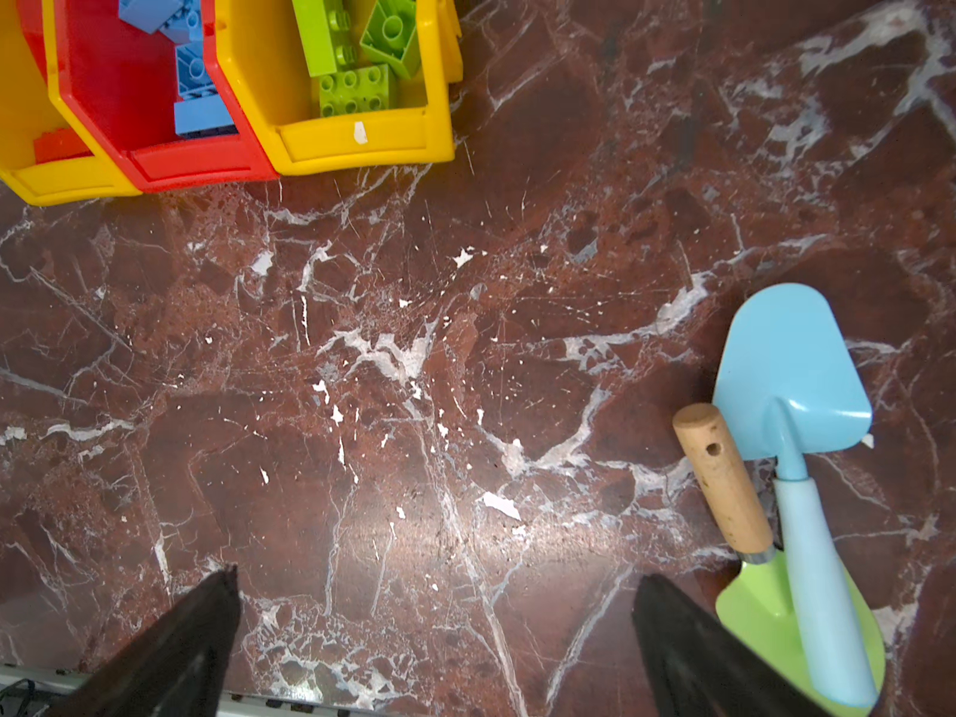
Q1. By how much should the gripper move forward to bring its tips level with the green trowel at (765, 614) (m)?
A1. Approx. 0.081 metres.

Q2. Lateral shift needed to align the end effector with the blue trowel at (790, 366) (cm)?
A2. Around 19.1 centimetres to the right.

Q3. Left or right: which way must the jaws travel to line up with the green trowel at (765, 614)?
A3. Right for the green trowel at (765, 614).

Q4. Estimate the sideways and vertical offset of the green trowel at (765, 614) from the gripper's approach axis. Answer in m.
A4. The gripper should go 0.193 metres to the right and 0.136 metres down.

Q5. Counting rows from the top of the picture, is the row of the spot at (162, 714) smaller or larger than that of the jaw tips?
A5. The row number is larger for the spot at (162, 714).

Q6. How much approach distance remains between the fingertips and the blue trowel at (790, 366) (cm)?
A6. The blue trowel at (790, 366): 12.4 centimetres.

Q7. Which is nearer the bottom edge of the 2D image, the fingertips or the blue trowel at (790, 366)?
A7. The fingertips are nearer the bottom of the 2D image than the blue trowel at (790, 366).

